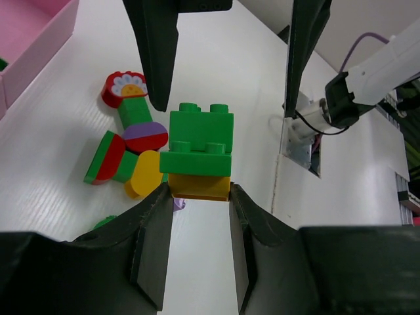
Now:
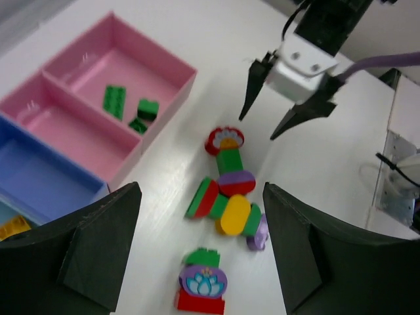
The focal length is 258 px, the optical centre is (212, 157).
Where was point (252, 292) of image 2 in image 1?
[175, 255]
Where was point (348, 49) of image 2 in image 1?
[250, 2]
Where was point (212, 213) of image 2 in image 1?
[119, 174]
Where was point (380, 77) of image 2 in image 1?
[278, 34]
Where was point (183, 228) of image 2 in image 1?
[83, 197]
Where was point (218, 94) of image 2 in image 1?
[113, 33]
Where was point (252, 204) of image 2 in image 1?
hidden
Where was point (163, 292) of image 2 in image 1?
hidden
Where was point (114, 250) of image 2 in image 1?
on the gripper
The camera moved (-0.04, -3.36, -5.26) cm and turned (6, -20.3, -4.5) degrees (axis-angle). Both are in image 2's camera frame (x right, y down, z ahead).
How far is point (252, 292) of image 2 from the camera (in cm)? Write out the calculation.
Same point in image 1: (175, 255)
Lens distortion: small
Without the rotation = (175, 255) rotated by (-6, 20.3, 4.5) degrees = (259, 289)
Disparity in x = 259 - 252 = 7 px, too small to triangulate
Depth ≈ 38.7 cm
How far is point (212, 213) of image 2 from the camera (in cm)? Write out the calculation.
Same point in image 1: (119, 174)
Lens distortion: small
Without the rotation = (119, 174) rotated by (-6, 20.3, 4.5) degrees = (212, 196)
Disparity in y = 196 - 213 = -17 px
Pixels from centre = 196 - 157 = 39 px
Depth = (focal length * move down - pixels from centre * move ahead) / disparity = (258 * (-3.36) - 39 * (-5.26)) / (-17) = (-866.88 - (-205.14)) / (-17) = -661.74 / (-17) = 38.9 cm
